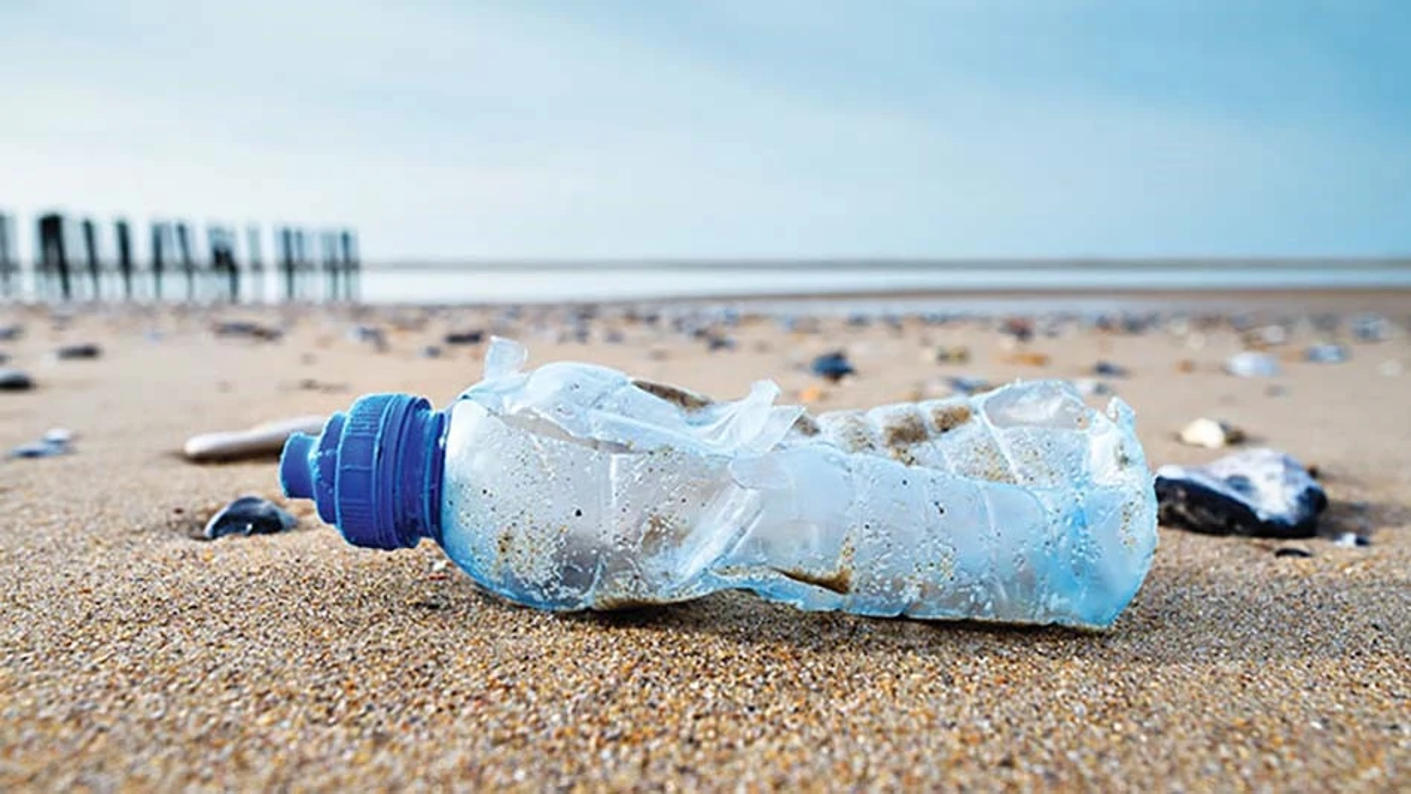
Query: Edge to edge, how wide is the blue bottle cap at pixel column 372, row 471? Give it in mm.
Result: approx. 36 mm
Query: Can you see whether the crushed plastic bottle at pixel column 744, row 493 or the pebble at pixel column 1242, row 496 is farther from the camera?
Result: the pebble
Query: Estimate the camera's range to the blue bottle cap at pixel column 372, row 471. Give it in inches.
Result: approx. 10.3 in
